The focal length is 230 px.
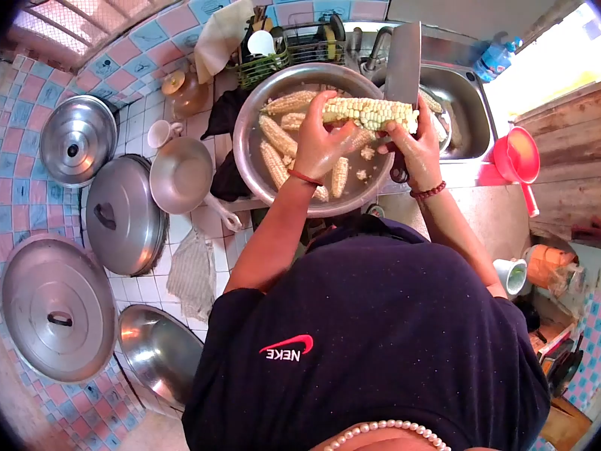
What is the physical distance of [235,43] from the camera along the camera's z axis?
0.437m

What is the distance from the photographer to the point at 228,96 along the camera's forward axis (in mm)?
603

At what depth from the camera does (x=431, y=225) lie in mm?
323

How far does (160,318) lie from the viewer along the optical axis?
2.603 ft

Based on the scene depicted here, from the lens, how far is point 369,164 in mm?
523

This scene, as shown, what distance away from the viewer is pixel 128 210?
22.62 inches

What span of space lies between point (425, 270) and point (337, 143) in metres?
0.210

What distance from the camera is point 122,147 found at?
645mm

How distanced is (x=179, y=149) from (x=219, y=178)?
0.150 meters

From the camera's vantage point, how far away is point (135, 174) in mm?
597

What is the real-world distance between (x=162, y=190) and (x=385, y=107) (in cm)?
59.8

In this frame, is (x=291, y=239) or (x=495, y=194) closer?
(x=291, y=239)

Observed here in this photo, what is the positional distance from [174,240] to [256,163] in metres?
0.367

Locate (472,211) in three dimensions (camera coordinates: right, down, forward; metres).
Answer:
(1.182, -0.096, 1.271)

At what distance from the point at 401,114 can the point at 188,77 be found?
594mm

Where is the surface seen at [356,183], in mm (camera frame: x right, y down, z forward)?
(131, -100, 531)

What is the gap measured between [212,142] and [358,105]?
48.5cm

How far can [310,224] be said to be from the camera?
134.5 cm

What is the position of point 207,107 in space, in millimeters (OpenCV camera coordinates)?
(-300, -378, 632)
